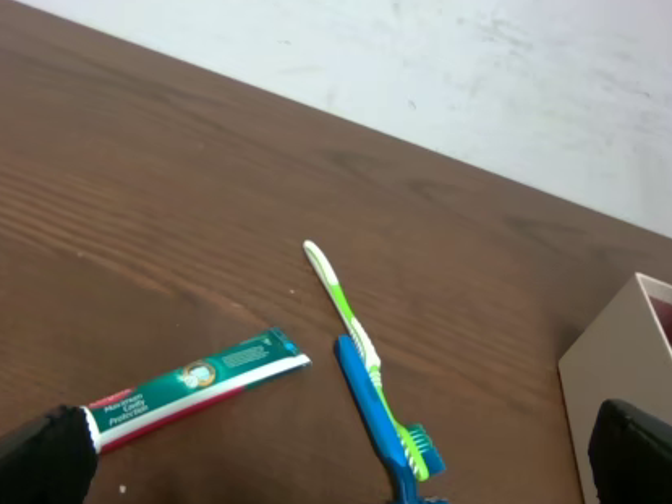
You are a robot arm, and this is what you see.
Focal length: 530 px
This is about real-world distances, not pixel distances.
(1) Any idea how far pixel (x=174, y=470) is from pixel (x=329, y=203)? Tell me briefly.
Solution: 26.7 centimeters or so.
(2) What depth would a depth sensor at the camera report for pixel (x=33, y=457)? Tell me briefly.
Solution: That's 7.8 centimeters.
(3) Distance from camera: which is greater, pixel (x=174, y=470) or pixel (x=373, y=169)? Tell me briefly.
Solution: Pixel (x=373, y=169) is more distant.
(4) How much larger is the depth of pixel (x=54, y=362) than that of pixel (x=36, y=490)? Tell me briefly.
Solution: by 18.3 centimeters
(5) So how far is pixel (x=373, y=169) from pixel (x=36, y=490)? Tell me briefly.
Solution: Just about 47.3 centimeters.
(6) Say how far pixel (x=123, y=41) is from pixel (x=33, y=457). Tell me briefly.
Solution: Roughly 60.3 centimeters.
